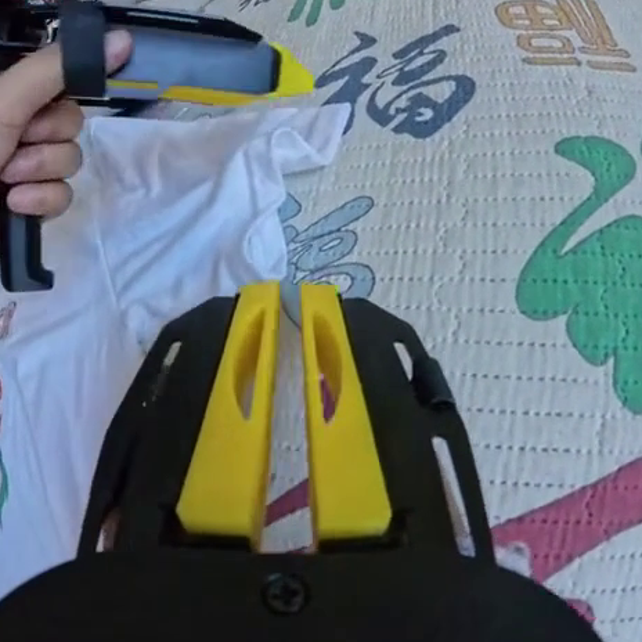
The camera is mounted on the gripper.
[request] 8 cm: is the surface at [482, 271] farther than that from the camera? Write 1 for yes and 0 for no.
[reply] 1
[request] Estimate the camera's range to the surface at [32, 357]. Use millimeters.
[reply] 234 mm.
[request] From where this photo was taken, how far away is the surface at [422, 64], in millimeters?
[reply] 200 mm.
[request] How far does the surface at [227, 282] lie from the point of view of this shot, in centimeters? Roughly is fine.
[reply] 20 cm.
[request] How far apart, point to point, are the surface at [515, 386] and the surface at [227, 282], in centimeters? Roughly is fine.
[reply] 14 cm.
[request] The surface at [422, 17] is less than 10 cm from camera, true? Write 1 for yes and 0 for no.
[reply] 0
